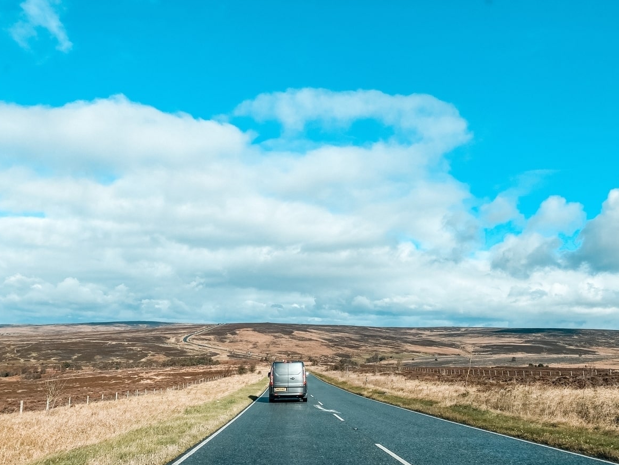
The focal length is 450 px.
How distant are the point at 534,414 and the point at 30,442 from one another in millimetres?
17795

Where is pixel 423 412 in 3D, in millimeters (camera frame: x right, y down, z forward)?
(5341, 8450, 21147)

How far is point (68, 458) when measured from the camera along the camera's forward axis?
10.1 metres

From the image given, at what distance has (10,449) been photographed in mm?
12005

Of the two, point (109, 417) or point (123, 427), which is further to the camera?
point (109, 417)

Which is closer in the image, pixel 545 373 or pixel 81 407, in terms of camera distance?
pixel 81 407

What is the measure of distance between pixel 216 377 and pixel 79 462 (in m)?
61.5

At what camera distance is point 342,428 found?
14.9 meters

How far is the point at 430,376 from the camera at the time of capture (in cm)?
5799

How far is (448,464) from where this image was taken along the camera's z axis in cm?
921

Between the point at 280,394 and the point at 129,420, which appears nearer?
the point at 129,420

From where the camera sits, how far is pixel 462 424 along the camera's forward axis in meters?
16.4

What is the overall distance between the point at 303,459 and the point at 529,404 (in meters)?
13.8

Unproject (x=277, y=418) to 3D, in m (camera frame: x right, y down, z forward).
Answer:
(-1.29, 7.61, 18.48)

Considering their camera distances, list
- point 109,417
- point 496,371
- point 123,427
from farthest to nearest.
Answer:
point 496,371
point 109,417
point 123,427

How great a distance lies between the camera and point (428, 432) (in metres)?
14.0

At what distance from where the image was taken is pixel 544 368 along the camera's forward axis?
2929 inches

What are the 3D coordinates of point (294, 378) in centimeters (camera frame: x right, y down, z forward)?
(-88, 880, 2725)

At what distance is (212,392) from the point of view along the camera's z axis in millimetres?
36455

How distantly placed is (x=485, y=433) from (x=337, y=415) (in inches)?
265

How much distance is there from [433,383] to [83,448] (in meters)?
35.1

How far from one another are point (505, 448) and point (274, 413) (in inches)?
461

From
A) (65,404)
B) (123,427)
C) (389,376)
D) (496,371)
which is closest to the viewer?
(123,427)
